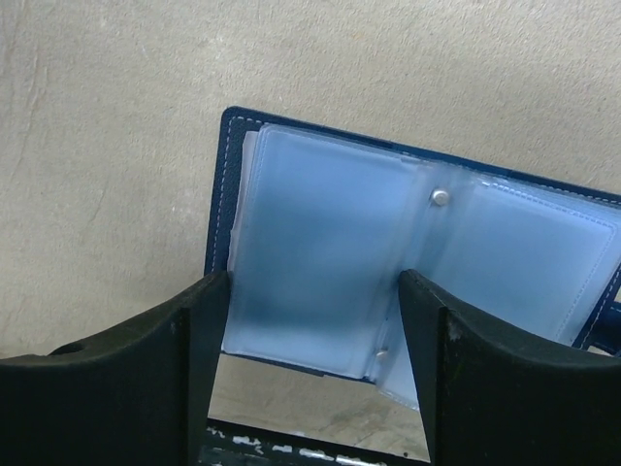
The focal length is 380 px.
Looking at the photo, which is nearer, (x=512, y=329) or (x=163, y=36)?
(x=512, y=329)

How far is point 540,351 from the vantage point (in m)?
0.070

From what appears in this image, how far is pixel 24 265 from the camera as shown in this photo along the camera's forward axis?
0.520 ft

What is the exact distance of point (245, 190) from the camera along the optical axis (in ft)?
0.468

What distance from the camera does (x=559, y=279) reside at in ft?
0.488

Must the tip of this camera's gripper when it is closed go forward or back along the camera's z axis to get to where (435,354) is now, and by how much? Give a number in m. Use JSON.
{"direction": "back", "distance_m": 0.046}

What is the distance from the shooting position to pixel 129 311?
6.47 inches

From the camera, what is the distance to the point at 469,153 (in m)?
0.136

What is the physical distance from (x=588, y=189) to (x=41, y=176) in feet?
0.677

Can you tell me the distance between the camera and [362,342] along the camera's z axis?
164mm

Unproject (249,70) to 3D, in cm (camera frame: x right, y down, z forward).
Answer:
(-2.3, -5.7, 12.9)

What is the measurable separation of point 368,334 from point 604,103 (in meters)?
0.121

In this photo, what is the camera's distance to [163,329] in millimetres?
88

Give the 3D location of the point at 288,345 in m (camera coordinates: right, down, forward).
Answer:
(-0.012, 0.046, 0.165)

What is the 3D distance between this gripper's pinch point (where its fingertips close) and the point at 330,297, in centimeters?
1.2

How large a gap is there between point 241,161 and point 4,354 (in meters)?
0.148

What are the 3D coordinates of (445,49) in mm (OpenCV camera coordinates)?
(43, -62, 125)

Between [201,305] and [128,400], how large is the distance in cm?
4.3

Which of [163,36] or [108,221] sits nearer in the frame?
[163,36]

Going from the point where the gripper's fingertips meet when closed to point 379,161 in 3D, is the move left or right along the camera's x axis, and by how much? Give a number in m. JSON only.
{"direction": "right", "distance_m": 0.024}

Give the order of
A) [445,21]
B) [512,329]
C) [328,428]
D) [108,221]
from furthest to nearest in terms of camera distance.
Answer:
[328,428], [108,221], [445,21], [512,329]

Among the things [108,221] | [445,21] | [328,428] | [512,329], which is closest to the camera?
[512,329]

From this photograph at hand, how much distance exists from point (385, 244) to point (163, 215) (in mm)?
87

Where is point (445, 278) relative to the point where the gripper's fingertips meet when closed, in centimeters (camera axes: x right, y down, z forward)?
(5.2, 0.0, 0.1)

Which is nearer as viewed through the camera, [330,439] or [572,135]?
[572,135]

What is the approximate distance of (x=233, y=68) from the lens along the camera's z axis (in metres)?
0.129

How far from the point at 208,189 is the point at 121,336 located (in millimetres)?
73
